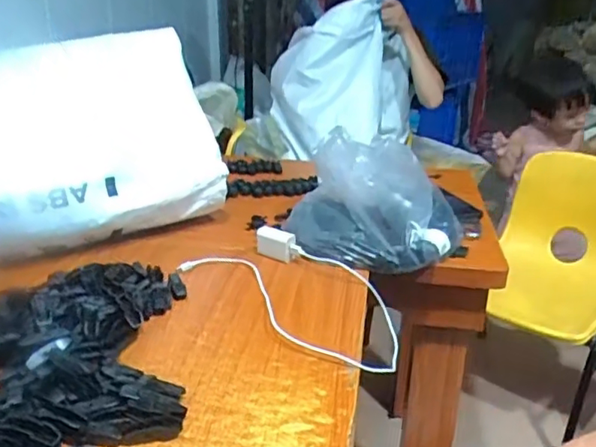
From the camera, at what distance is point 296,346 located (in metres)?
0.635

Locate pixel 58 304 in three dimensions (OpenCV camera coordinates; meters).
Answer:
(-0.265, 0.090, 0.642)

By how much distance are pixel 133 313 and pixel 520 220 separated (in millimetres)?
1157

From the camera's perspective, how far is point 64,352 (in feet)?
1.902

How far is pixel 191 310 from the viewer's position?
2.317ft

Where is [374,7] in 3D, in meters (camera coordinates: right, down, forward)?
(0.210, -0.596, 1.607)

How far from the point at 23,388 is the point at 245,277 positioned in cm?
31.3

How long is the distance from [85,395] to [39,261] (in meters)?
0.339

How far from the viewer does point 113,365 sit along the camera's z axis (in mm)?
581

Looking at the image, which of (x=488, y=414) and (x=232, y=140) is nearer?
(x=488, y=414)

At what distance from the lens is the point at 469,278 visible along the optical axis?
0.839 metres

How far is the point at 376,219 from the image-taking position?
0.833 meters

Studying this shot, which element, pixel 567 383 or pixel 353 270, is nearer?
pixel 353 270

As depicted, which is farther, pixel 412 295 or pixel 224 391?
pixel 412 295

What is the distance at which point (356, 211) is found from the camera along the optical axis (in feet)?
2.792

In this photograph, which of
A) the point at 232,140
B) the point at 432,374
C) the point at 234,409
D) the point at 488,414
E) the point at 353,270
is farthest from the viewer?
the point at 232,140

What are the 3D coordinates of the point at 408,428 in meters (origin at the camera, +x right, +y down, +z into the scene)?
(0.213, 0.395, 1.119)

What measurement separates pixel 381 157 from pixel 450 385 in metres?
0.504

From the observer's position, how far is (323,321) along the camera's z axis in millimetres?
701

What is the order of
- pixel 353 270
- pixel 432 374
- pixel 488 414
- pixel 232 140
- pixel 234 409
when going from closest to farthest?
pixel 234 409 → pixel 353 270 → pixel 432 374 → pixel 488 414 → pixel 232 140

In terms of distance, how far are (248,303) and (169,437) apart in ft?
0.764

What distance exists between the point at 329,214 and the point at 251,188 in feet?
0.906

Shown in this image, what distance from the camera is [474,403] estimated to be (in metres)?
1.473
